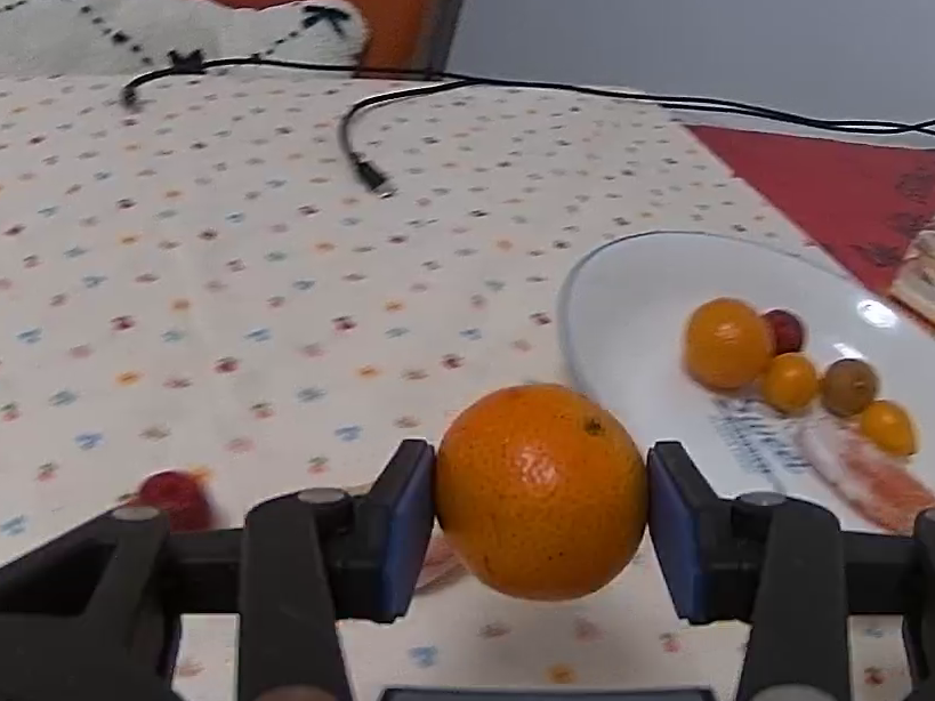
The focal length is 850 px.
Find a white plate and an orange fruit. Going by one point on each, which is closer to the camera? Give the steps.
White plate: at (633, 292), depth ~ 36.5 cm
Orange fruit: at (538, 483), depth ~ 13.7 cm
Depths: 13.7 < 36.5
Closer: orange fruit
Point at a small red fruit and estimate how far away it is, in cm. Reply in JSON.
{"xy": [784, 323], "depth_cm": 37.9}
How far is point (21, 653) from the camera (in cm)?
5.8
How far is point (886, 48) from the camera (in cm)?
101.1
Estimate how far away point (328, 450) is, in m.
0.273
